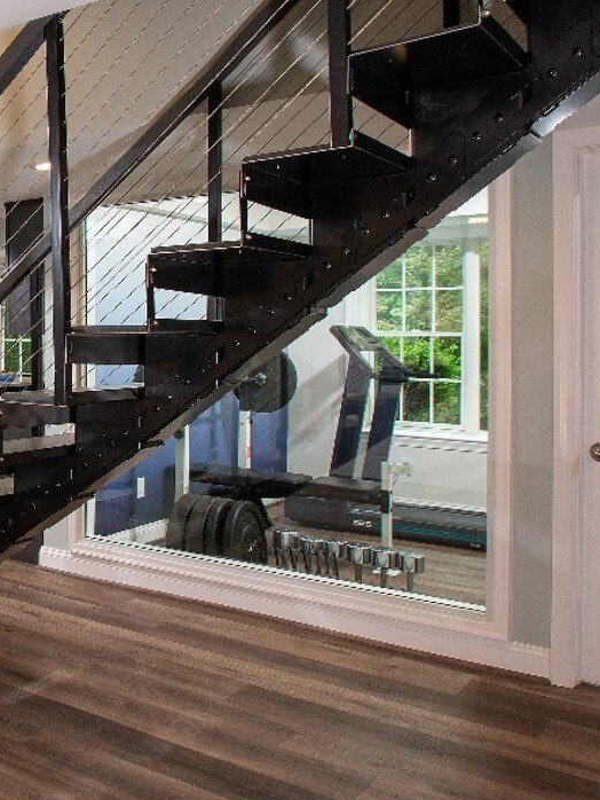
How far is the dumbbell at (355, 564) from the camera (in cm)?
406.6
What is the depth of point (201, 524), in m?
4.621
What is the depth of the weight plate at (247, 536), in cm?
448.0
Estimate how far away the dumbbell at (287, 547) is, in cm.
434.4
